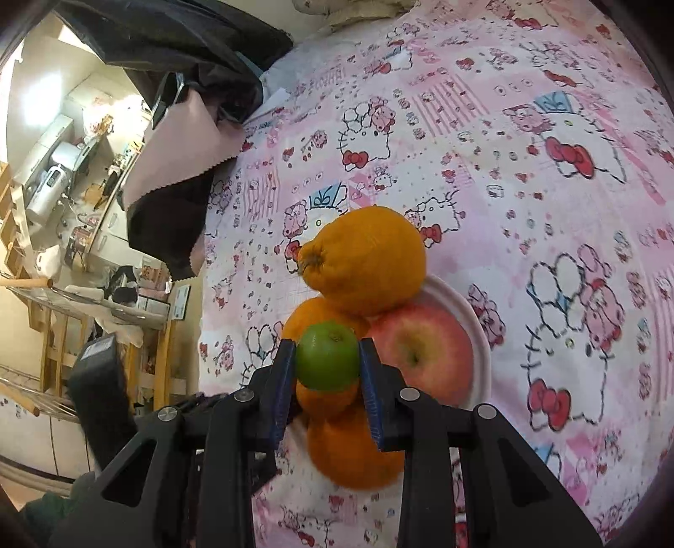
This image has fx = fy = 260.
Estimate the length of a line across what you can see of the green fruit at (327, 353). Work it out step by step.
Actual size ≈ 3.3 cm
Endpoints: (327, 321), (327, 390)
Size in the image = 390 − 321 = 69 px
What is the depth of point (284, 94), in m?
0.58
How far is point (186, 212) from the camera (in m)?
0.44
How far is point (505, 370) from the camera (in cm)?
15.4
